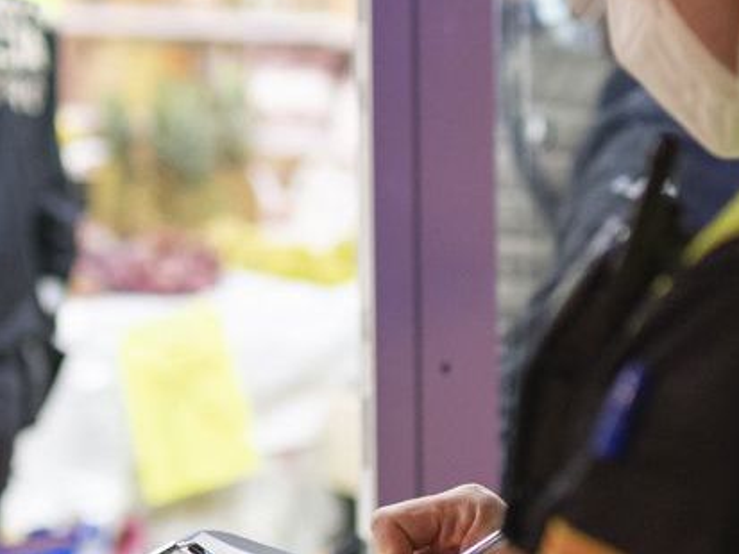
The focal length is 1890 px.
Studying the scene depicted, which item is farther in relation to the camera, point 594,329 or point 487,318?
point 487,318

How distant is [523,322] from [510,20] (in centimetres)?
33

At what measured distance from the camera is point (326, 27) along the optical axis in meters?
7.39

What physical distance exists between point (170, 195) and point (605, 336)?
493cm

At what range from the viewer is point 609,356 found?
32.8 inches

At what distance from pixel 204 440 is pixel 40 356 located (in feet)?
2.25

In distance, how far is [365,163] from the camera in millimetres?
1915

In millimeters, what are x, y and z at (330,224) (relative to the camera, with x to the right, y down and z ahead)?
(-103, -137, 4901)

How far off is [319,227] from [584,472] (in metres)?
4.15

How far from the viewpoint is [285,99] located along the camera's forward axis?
7547mm

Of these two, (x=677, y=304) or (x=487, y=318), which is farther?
(x=487, y=318)

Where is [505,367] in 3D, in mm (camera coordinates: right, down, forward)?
(148, 98, 2089)

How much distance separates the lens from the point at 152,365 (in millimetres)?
3845

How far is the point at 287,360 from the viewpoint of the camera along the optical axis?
409 cm

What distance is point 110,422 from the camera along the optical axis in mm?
3906

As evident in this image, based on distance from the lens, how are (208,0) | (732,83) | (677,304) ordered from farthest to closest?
(208,0) > (732,83) > (677,304)

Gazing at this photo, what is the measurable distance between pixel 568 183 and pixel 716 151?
1033 mm

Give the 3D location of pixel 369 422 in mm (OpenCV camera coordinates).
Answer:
(-1, 149, 1953)

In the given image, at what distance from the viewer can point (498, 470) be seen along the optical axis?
1980 millimetres

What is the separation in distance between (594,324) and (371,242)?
1034 millimetres

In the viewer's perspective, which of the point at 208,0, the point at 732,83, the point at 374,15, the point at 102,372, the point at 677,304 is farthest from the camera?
the point at 208,0

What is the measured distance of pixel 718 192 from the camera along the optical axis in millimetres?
2071

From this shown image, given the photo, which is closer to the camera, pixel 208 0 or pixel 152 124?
pixel 152 124
